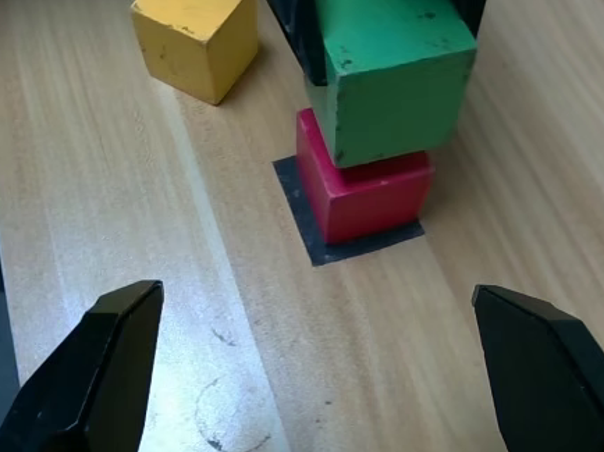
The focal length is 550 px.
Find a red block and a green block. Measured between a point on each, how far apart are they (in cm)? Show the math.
Red block: at (361, 196), depth ≈ 20.0 cm
Green block: at (390, 66), depth ≈ 15.5 cm
Offset across the image ≈ 3.1 cm
Depth offset = 20.0 − 15.5 = 4.5 cm
Straight-line distance = √(offset across the image² + depth offset²) = √(3.1² + 4.5²) = 5.5 cm
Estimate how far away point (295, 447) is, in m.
0.198
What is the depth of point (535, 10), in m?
0.278
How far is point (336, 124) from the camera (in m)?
0.170
